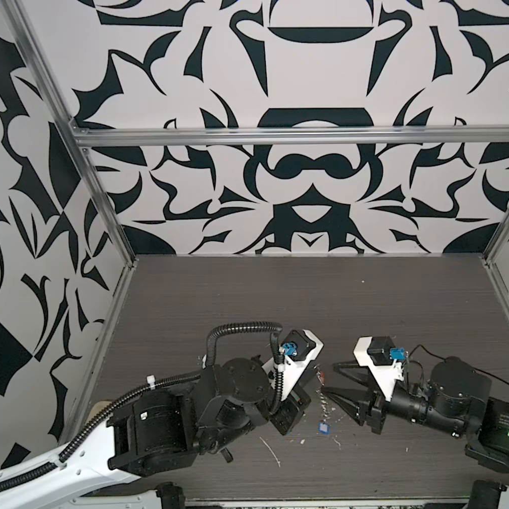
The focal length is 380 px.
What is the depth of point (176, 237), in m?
1.221
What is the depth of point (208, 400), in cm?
38.3
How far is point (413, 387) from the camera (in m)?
0.537
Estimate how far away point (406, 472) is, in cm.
82.6
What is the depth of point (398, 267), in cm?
122.7
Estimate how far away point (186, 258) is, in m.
1.254
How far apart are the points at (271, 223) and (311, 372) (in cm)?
71.2
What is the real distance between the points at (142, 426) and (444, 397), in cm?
35.2
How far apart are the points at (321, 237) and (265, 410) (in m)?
0.817
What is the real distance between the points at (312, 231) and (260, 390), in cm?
85.6
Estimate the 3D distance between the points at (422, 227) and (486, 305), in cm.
30.3
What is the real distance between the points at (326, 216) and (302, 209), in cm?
7.7
